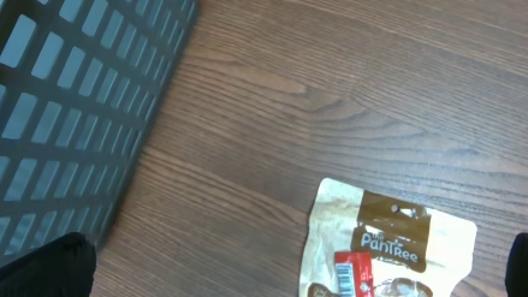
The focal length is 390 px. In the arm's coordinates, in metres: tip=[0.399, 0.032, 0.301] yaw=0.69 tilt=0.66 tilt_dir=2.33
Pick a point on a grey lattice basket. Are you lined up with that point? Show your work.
Grey lattice basket: at (36, 100)
Where the gripper would land if lowered straight down: (308, 213)
Offset right in the picture ≈ -0.149 m
Offset up in the picture ≈ 0.066 m
Picture right, in the arm's axes = (cos(yaw), sin(yaw)) = (cos(0.69), sin(0.69)) = (0.771, 0.637)
Picture up, in the arm's axes = (-sin(yaw), cos(yaw)) = (-0.637, 0.771)
Move = offset right * picture right + offset up * picture up = -0.149 * (0.771, 0.637) + 0.066 * (-0.637, 0.771) = (-0.157, -0.044) m
Goal = tip + move = (0.399, 0.032) + (-0.157, -0.044) = (0.242, -0.012) m
Distance to move = sqrt((-0.157)^2 + (-0.044)^2) = 0.163 m
Lined up (within 0.02 m)? 0.163 >= 0.02, so no
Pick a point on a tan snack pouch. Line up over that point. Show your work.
Tan snack pouch: at (416, 241)
Where the gripper would land if lowered straight down: (308, 213)
Offset right in the picture ≈ 0.102 m
Offset up in the picture ≈ -0.024 m
Picture right, in the arm's axes = (cos(yaw), sin(yaw)) = (cos(0.69), sin(0.69)) = (0.771, 0.637)
Picture up, in the arm's axes = (-sin(yaw), cos(yaw)) = (-0.637, 0.771)
Move = offset right * picture right + offset up * picture up = 0.102 * (0.771, 0.637) + (-0.024) * (-0.637, 0.771) = (0.094, 0.046) m
Goal = tip + move = (0.399, 0.032) + (0.094, 0.046) = (0.493, 0.078) m
Distance to move = sqrt(0.094^2 + 0.046^2) = 0.105 m
Lined up already (within 0.02 m)? 0.105 >= 0.02, so no
